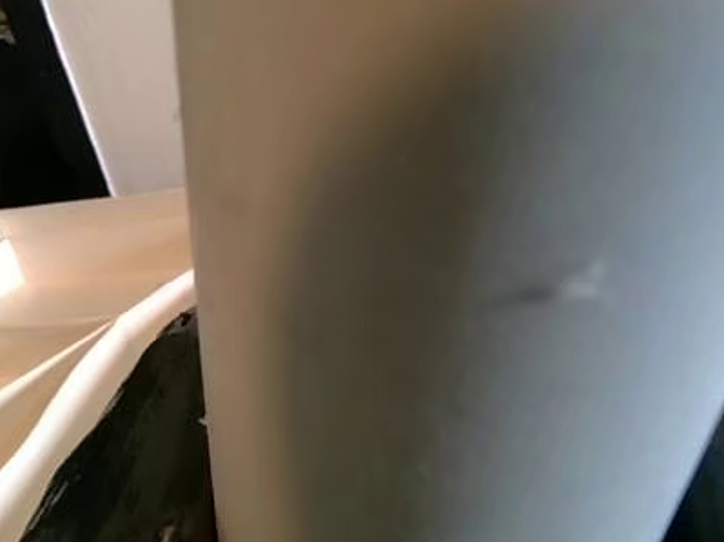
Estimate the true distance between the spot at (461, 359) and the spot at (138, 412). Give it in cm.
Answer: 3.1 cm
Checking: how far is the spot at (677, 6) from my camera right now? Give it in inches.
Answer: 1.9 in
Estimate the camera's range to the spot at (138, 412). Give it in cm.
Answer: 6.8 cm
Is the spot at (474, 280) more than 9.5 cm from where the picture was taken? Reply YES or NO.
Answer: NO
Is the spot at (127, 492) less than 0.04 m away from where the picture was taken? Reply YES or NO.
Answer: NO
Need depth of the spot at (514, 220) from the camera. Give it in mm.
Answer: 53 mm
